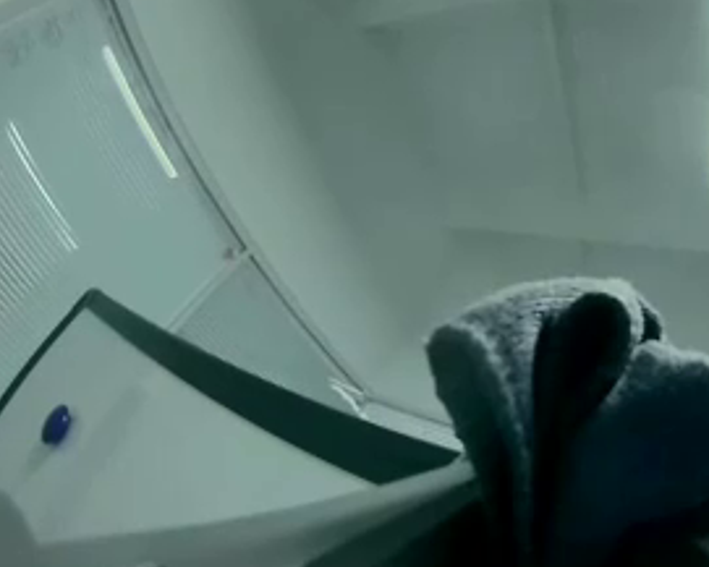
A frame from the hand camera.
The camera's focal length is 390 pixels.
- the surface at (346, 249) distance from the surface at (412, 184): 2.2 feet.
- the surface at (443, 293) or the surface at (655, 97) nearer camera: The surface at (655, 97).
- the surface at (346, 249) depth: 7.8 feet.
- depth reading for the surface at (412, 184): 8.7 feet.
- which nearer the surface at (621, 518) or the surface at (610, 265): The surface at (621, 518).
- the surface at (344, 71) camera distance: 7.0 feet.
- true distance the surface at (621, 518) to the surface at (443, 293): 9.5 feet.
